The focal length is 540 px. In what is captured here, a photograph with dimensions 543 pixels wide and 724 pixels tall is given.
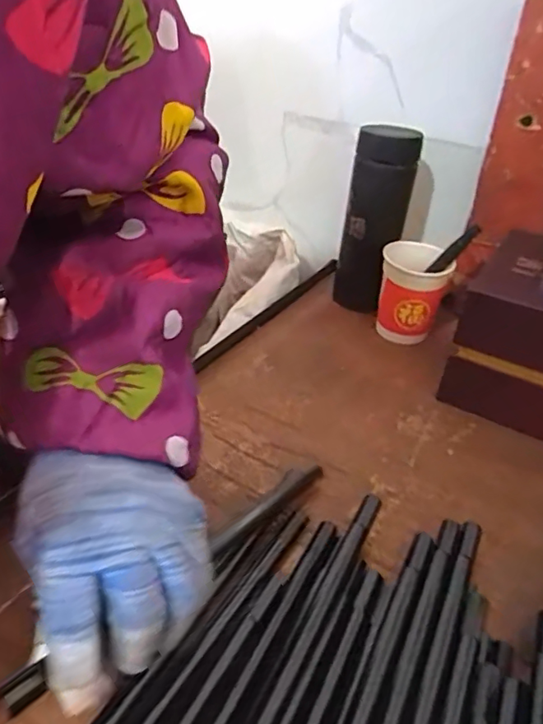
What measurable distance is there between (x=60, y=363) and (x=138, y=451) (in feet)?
0.191

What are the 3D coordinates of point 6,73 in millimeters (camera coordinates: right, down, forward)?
(-75, -82, 154)

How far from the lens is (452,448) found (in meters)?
0.433

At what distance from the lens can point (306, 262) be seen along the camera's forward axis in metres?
0.713

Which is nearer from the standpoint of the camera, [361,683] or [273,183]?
[361,683]

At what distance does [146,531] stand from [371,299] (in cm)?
40.0

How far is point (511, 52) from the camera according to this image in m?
0.489

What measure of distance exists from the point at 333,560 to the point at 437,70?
1.691 feet

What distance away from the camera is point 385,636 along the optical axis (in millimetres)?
291

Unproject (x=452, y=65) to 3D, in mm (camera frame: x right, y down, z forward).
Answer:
(186, -304, 557)

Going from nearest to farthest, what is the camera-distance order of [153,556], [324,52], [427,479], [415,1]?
1. [153,556]
2. [427,479]
3. [324,52]
4. [415,1]

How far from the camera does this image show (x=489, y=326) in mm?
468

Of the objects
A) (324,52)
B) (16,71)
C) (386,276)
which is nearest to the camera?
(16,71)

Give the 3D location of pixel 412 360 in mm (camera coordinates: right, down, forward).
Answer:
(136, -1, 522)

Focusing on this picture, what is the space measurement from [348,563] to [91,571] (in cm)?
16.2

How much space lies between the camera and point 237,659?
27.8 cm

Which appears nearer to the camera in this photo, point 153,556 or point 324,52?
point 153,556

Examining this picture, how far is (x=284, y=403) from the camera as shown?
46.2 cm

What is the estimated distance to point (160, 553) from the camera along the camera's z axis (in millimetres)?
235

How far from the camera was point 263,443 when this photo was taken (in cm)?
42.0

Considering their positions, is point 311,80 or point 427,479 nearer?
point 427,479

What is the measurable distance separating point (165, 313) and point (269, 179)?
464mm

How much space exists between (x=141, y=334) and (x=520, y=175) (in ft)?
1.425
